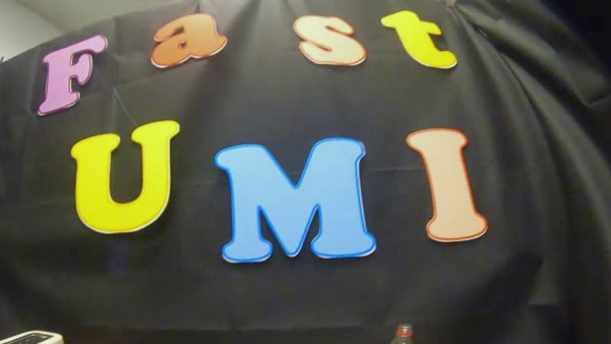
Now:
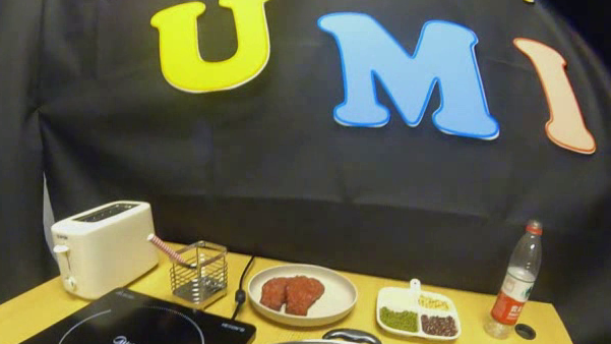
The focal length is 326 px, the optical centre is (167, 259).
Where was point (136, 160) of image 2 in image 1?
[51, 290]
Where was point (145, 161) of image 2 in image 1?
[59, 292]
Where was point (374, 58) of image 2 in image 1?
[262, 193]
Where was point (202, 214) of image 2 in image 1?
[110, 342]
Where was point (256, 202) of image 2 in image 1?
[155, 330]
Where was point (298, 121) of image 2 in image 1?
[192, 259]
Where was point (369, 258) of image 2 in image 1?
out of view
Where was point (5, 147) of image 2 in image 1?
out of view
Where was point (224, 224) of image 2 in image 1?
out of view
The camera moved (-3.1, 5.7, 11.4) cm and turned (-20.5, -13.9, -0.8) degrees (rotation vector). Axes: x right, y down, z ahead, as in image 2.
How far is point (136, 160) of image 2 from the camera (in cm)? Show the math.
In image 1: (51, 290)
Lens distortion: too large to triangulate
Depth ≈ 85.5 cm
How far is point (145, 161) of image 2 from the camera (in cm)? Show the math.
In image 1: (59, 292)
Lens distortion: too large to triangulate
Depth ≈ 84.2 cm
